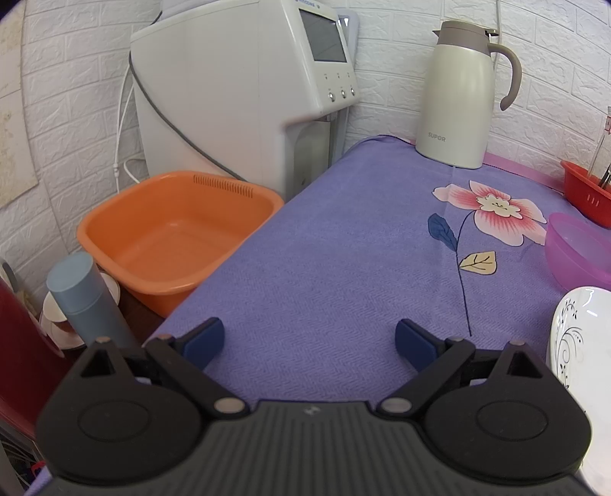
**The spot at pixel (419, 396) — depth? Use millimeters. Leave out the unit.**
63

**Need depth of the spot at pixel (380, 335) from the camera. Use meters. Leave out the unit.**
0.153

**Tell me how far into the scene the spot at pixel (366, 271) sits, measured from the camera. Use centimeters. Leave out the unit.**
19.7

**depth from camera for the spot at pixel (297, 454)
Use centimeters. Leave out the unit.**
4.5

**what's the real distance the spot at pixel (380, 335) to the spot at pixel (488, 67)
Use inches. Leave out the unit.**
17.7

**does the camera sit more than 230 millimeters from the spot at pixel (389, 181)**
Yes

